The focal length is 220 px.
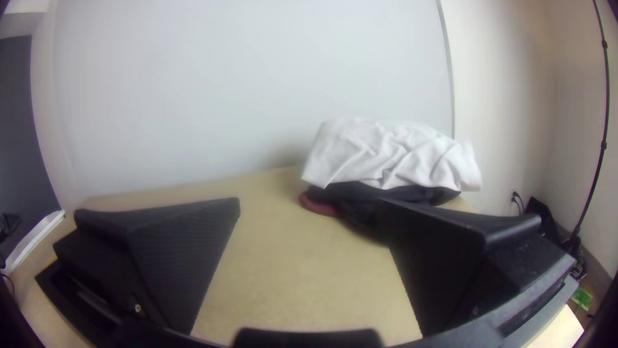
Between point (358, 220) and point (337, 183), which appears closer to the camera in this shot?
point (358, 220)

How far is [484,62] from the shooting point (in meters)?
0.62

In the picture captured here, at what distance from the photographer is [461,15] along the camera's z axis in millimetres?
565

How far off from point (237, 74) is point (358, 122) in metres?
0.40

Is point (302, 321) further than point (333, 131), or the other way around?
point (333, 131)

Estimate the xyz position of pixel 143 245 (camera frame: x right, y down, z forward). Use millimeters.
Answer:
(-43, 25, 41)

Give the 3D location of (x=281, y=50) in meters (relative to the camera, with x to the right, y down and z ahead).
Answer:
(-0.082, -0.284, 0.601)

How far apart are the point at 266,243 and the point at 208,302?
0.428ft

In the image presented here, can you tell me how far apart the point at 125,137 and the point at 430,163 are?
970 millimetres

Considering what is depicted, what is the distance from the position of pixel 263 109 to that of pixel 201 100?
208 millimetres

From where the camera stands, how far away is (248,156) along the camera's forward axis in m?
0.70

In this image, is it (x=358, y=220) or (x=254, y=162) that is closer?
(x=358, y=220)

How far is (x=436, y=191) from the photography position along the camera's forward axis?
276mm

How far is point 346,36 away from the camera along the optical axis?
1.956 feet

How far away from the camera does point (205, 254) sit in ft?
0.23

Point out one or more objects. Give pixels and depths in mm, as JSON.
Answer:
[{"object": "white cloth", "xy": [393, 155], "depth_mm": 324}]

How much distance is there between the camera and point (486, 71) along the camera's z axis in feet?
2.08

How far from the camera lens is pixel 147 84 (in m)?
0.59
